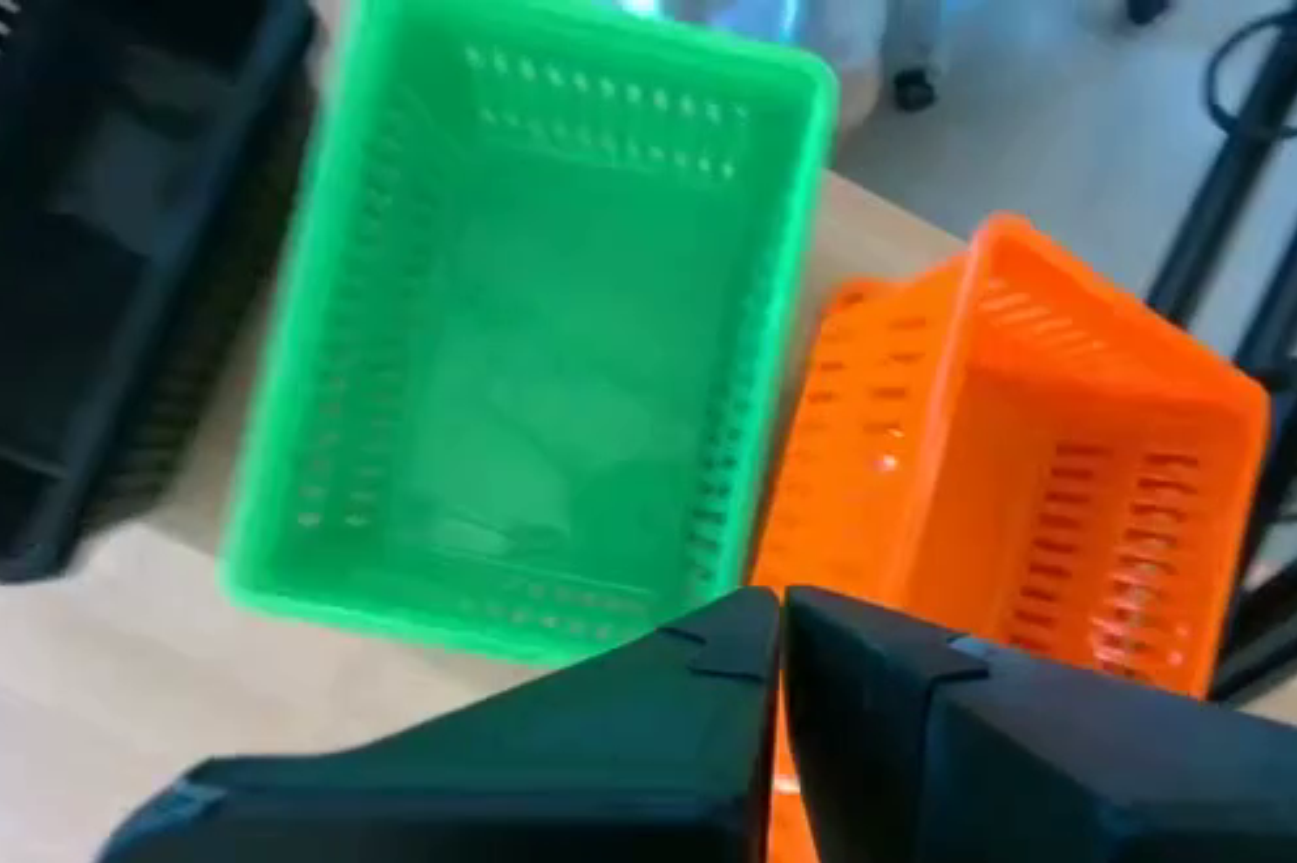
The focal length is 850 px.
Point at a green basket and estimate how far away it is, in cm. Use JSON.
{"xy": [576, 299], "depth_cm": 30.0}
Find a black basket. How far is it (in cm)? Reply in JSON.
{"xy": [82, 218], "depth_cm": 29.2}
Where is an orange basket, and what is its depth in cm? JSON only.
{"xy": [1023, 453], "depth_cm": 32.6}
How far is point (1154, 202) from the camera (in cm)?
114.4
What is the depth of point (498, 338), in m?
0.298
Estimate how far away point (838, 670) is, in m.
0.081
